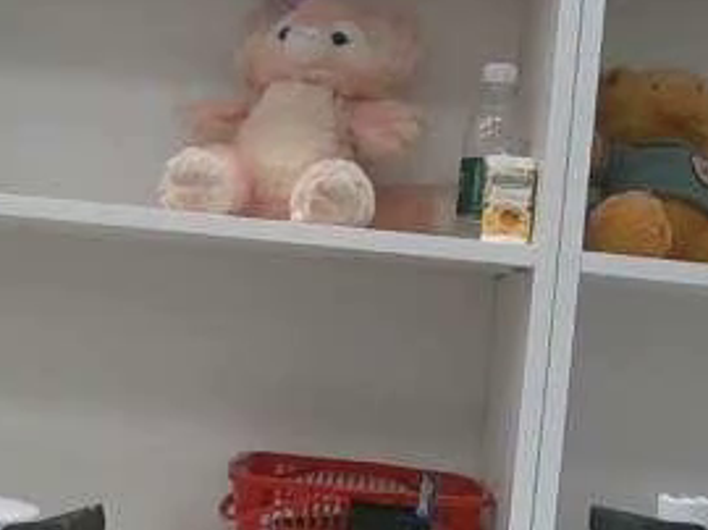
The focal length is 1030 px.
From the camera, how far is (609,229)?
0.909 metres

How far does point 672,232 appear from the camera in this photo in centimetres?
99.5

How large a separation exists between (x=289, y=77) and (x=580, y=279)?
34.8cm

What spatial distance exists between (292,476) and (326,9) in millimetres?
490

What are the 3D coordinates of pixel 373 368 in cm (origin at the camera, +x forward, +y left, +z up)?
(111.9, -2.0, -11.4)

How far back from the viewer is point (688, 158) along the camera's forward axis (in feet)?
3.346

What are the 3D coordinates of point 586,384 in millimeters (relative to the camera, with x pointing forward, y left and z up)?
(1124, -250, -130)

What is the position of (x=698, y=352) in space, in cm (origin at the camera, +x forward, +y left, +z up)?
(112.6, -37.1, -9.6)

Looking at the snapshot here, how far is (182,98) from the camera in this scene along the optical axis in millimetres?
1135

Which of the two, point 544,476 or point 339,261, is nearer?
point 544,476

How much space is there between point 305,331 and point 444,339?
15.1cm

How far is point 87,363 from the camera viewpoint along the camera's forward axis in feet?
3.666

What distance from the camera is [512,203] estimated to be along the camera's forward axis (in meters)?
0.924

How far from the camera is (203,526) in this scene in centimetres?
110.9

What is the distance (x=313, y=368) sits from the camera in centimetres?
111.8

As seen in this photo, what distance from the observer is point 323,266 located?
3.684 feet

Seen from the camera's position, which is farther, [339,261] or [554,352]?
[339,261]

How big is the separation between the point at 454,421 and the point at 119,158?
0.468 meters

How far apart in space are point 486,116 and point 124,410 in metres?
0.498

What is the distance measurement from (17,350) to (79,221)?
0.968ft
